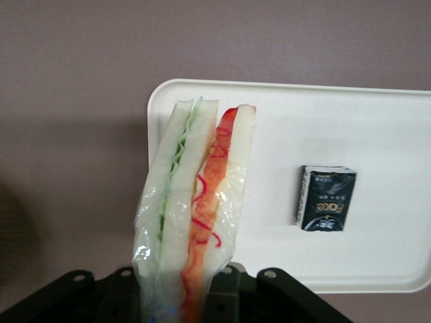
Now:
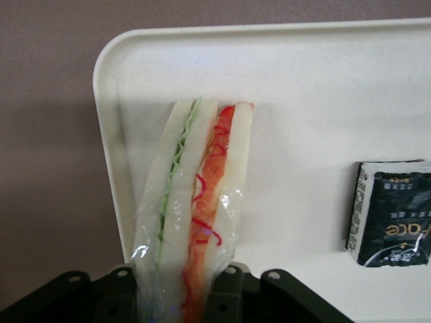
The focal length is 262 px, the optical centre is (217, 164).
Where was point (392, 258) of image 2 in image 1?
[321, 225]
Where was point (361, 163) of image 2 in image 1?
[305, 166]
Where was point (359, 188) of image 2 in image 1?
[303, 181]
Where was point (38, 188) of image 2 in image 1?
[97, 170]
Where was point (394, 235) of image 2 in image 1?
[321, 209]
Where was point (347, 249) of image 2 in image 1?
[296, 222]
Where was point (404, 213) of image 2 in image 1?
[327, 196]
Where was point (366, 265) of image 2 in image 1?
[306, 229]
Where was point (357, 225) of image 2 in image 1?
[301, 205]
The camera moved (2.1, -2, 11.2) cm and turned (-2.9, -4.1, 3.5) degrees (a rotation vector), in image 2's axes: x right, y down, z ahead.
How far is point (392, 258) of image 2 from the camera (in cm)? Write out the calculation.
In image 1: (321, 225)
Lens distortion: small
Corrected for the turn = (321, 225) rotated by (2.9, 4.1, -3.5) degrees = (345, 206)
Parallax in y = 206 - 258 = -52 px
Pixels from centre = 206 - 164 = 42 px
Depth = (focal length · move down - pixels from centre · move ahead) / parallax = (262 · (-2) - 42 · 11.2) / (-52) = (-524 - 470.4) / (-52) = -994.4 / (-52) = 19.1 cm
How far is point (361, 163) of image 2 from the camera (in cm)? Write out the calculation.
In image 1: (305, 166)
Lens distortion: small
Corrected for the turn = (305, 166) rotated by (2.9, 4.1, -3.5) degrees = (326, 146)
Parallax in x = 326 - 361 = -35 px
Pixels from centre = 326 - 217 = 109 px
Depth = (focal length · move right - pixels from centre · move ahead) / parallax = (262 · 2.1 - 109 · 11.2) / (-35) = (550.2 - 1220.8) / (-35) = -670.6 / (-35) = 19.2 cm
